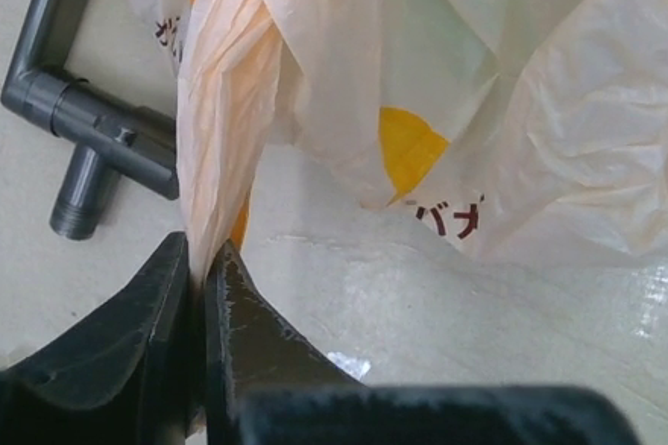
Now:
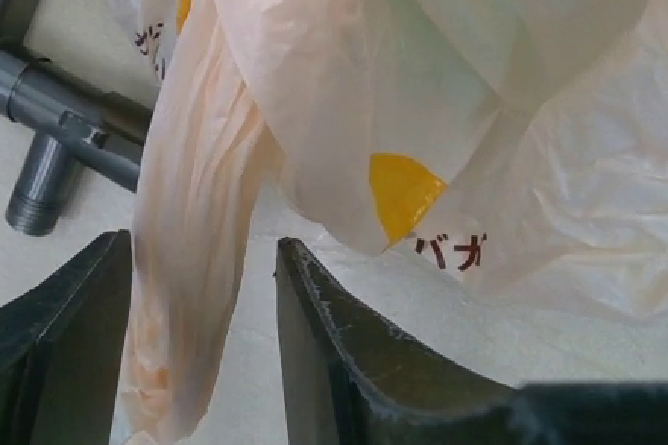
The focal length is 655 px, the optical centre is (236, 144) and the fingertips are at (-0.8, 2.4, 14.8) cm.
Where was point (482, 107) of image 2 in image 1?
[480, 69]
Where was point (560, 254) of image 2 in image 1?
[556, 198]
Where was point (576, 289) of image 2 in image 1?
[571, 231]
